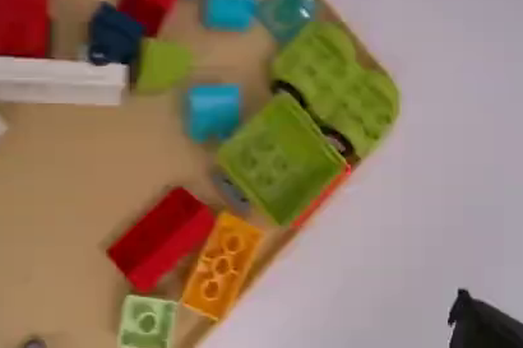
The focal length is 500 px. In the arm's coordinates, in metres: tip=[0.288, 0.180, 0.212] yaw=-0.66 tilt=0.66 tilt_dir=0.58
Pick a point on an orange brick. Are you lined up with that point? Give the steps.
Orange brick: pixel (222, 265)
Where the gripper would land if lowered vertically: (123, 263)
Error right in the image ≈ 0.064 m
Error up in the image ≈ -0.003 m
Image right, in the arm's axes = (cos(yaw), sin(yaw)) = (cos(-0.66), sin(-0.66)) = (0.790, -0.613)
Image up, in the arm's axes = (-sin(yaw), cos(yaw)) = (0.613, 0.790)
Move = error right · image right + error up · image up = 0.064 · (0.790, -0.613) + (-0.003) · (0.613, 0.790) = (0.049, -0.042) m
New position = tip + move = (0.288, 0.180) + (0.049, -0.042) = (0.337, 0.138) m
Length of the move = √(0.049² + (-0.042)²) = 0.065 m
Lined up (within 0.02 m)? 0.065 ≥ 0.02, so no
